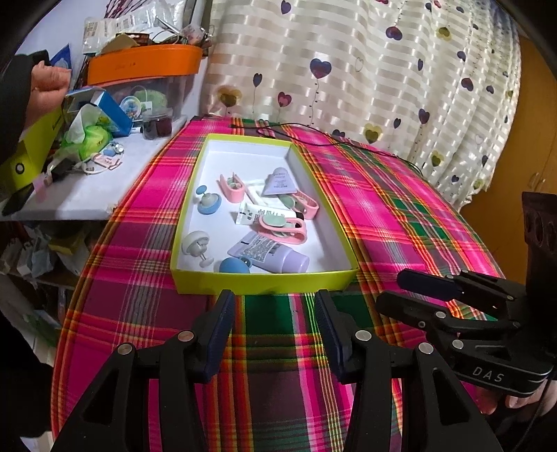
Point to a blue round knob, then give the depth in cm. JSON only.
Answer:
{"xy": [234, 266], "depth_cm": 16.0}

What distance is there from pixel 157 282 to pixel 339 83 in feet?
2.230

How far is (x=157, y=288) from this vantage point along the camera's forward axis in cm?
15.6

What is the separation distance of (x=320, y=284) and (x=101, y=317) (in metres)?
0.189

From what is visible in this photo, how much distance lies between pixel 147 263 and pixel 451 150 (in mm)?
1152

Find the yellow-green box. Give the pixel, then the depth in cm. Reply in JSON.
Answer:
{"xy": [265, 282], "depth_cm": 15.9}

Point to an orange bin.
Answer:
[143,66]

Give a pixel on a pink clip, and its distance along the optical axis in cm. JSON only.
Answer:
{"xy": [284, 229], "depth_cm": 20.7}

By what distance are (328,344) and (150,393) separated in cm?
12.2

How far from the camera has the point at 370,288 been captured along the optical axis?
20.3 cm

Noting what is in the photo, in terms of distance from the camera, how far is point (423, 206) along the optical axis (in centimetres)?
39.8

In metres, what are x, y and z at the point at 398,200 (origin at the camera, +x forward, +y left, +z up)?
(0.377, -0.244, 0.078)

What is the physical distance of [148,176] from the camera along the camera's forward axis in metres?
0.265

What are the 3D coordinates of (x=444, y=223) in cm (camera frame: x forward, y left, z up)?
(37.2, -37.4, 3.5)

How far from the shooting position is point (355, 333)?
78 millimetres

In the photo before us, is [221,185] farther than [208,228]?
Yes

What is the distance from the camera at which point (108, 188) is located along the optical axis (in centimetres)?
23.4

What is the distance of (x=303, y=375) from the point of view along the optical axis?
5.22 inches

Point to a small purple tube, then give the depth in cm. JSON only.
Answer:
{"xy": [279, 181], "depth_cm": 26.1}

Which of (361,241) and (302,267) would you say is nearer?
(302,267)

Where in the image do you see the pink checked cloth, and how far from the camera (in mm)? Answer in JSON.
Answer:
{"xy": [390, 216], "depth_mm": 321}

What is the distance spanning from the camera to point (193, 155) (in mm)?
328

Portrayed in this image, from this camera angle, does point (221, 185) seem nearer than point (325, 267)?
No
